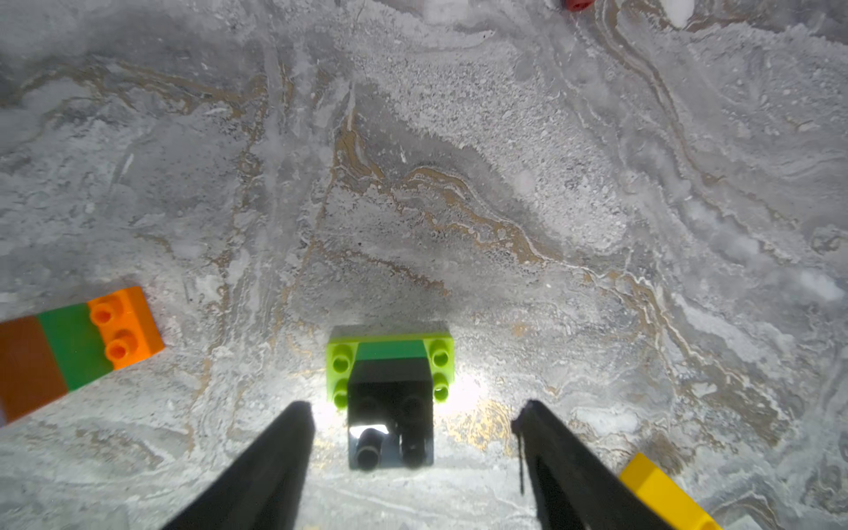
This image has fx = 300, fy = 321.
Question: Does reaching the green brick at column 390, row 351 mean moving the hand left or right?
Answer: Left

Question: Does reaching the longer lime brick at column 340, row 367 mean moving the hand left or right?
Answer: Left

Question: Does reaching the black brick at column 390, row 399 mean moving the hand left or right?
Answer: Left

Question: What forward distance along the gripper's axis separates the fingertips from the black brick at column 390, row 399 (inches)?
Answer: About 0.6 in

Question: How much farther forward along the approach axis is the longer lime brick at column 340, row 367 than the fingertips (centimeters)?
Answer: About 3.9 cm

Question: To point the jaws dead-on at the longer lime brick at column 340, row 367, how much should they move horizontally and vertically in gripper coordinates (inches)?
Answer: 1.4 in to the left and 0.8 in down

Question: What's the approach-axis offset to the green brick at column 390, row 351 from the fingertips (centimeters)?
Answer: About 4.2 cm

